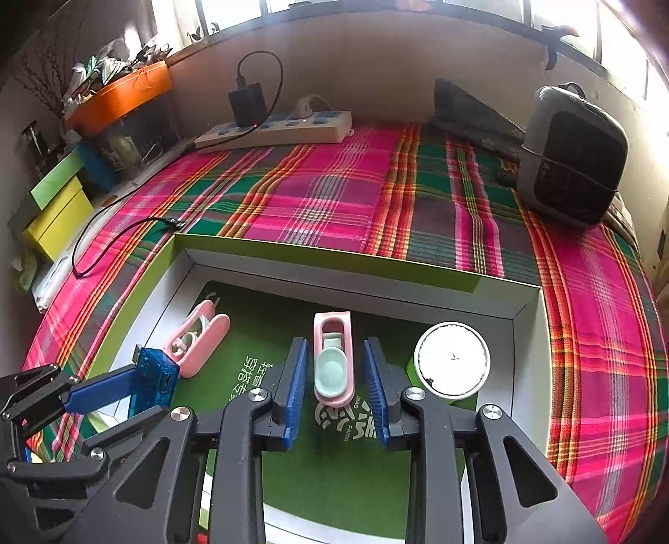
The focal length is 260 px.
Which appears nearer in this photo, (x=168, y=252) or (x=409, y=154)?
(x=168, y=252)

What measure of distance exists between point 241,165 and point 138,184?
9.93 inches

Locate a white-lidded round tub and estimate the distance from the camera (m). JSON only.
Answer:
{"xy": [452, 360], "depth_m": 0.094}

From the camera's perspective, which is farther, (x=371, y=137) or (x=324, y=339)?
(x=371, y=137)

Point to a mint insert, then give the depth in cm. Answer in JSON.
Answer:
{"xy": [333, 360], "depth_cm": 11.0}

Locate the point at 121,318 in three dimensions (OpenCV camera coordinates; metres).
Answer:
(-0.140, 0.025, 0.126)

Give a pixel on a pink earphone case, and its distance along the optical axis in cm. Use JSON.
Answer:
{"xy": [197, 339], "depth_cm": 12.8}

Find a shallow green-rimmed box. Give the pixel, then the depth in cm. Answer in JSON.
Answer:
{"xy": [318, 255], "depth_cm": 13.9}

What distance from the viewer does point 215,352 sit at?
14.2 centimetres

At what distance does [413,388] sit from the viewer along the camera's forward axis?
82mm

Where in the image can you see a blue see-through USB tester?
(153,381)

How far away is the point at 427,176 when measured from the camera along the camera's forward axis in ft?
0.783

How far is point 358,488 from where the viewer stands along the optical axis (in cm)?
9.2

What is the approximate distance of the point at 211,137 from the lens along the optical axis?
34.4 cm

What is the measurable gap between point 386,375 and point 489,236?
0.157 meters

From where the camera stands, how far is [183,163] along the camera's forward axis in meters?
0.351

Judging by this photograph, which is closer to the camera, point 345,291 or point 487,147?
point 345,291

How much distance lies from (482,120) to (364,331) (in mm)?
335

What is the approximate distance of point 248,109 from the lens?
1.021 ft

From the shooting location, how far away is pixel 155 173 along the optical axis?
1.189 ft

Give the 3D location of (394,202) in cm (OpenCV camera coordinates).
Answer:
(5.3, -6.8, 21.2)

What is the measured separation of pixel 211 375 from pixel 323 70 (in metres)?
0.432

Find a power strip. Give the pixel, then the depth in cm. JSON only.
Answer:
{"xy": [276, 130], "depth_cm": 30.8}
